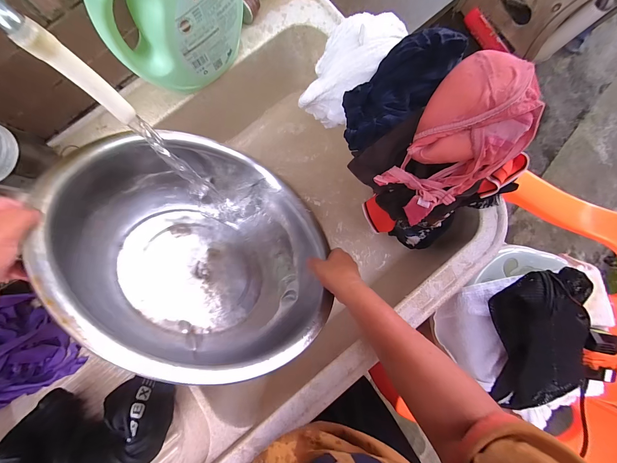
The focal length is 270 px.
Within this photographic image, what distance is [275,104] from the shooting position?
60.5 cm

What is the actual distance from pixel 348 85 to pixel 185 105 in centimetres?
27.3

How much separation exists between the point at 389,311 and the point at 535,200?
0.529m

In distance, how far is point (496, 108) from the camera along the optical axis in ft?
0.963

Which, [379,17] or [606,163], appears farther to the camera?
[606,163]

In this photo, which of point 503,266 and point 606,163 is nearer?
point 503,266

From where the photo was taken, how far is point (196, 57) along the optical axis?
382 millimetres

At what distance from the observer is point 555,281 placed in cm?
37.3

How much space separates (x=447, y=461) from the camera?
10.53 inches

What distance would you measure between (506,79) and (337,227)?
15.34 inches

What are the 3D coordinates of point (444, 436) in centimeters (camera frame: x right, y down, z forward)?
(14.0, 21.1, 27.3)

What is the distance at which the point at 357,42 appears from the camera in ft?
1.290

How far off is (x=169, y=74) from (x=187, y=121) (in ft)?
0.324

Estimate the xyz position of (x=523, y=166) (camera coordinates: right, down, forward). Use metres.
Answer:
(0.298, -0.090, 0.367)

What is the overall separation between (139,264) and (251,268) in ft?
0.627

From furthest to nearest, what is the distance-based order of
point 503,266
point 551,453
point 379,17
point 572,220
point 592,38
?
point 592,38, point 572,220, point 503,266, point 379,17, point 551,453

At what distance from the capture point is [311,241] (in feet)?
1.718

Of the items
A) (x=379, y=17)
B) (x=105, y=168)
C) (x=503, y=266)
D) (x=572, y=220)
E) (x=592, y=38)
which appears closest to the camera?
(x=105, y=168)

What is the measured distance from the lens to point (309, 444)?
320 millimetres

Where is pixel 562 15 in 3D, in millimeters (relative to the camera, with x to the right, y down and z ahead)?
(850, -723, 889)

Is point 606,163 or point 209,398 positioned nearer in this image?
point 209,398

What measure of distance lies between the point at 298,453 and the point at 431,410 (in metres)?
0.160

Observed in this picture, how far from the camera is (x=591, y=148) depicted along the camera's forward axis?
3.872 ft
